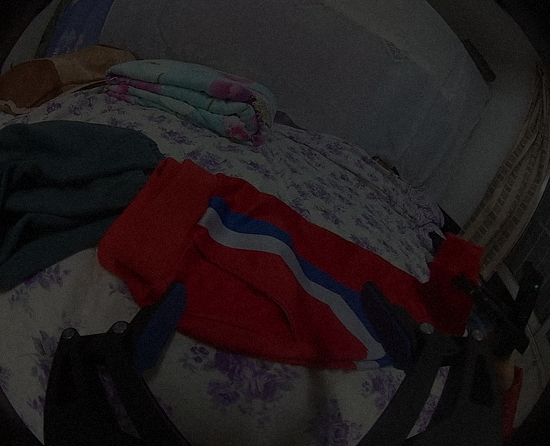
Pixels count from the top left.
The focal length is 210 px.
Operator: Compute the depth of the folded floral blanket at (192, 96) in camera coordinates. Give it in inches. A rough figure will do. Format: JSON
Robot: {"value_in": 14}
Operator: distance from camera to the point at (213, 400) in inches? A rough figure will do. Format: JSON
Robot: {"value_in": 3}
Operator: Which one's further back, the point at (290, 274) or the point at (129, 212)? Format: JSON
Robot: {"value": "point at (290, 274)"}
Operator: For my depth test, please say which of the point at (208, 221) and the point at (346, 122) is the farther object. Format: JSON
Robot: {"value": "point at (346, 122)"}
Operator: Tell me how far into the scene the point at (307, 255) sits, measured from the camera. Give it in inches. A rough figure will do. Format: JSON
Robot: {"value_in": 8}
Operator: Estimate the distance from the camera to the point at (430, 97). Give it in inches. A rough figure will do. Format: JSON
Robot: {"value_in": 25}
